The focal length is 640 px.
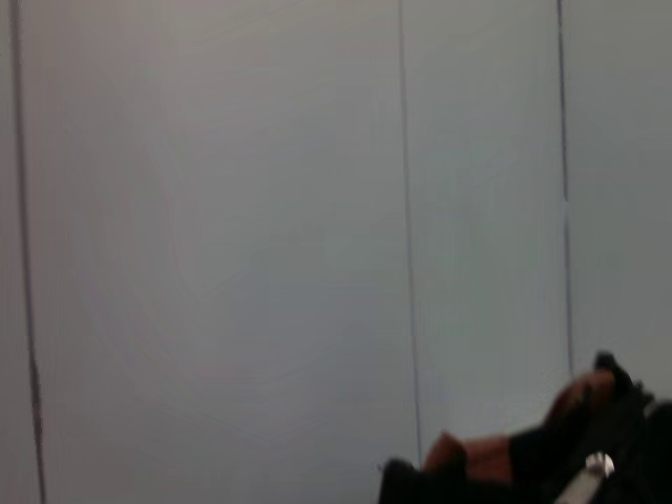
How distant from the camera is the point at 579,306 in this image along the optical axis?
3.146ft

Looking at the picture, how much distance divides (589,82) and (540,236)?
0.232 metres

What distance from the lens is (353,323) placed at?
638 millimetres

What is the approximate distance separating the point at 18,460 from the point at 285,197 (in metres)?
0.285

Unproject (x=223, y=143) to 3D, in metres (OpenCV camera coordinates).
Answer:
(-0.084, -0.089, 0.511)

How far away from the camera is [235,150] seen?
521 millimetres

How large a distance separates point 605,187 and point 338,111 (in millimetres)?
499

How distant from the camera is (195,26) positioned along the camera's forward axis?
48.7cm

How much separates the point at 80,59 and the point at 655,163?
760 millimetres

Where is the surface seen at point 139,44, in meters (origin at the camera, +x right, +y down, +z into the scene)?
(-0.135, -0.149, 0.458)

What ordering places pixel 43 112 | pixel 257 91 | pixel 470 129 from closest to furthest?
pixel 43 112 → pixel 257 91 → pixel 470 129

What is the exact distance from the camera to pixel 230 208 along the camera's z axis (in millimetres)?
520

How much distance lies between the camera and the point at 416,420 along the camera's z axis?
71.9cm

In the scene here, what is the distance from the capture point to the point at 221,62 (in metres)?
0.506

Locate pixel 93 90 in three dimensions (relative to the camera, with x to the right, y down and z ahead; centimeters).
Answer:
(-16.0, -11.2, 43.9)

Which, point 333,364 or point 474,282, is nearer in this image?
point 333,364

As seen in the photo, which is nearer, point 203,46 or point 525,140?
point 203,46

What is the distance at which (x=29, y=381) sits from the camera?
1.465 feet

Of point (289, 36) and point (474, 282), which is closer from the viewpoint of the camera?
point (289, 36)

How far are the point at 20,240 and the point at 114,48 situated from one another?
0.147 metres

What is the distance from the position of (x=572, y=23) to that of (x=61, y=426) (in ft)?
2.728

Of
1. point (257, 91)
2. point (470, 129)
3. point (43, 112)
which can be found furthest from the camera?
point (470, 129)

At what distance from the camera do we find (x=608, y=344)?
94.3cm
